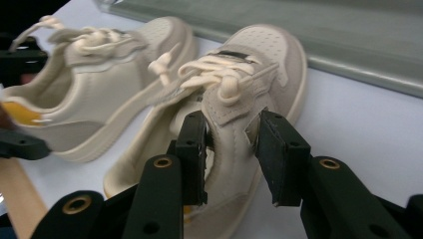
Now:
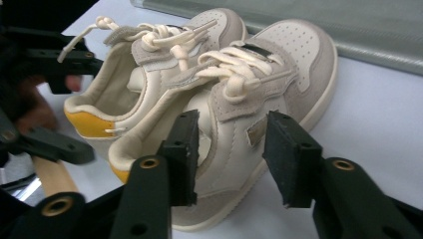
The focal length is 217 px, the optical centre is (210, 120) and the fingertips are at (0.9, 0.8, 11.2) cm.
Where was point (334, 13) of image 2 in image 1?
[281, 21]
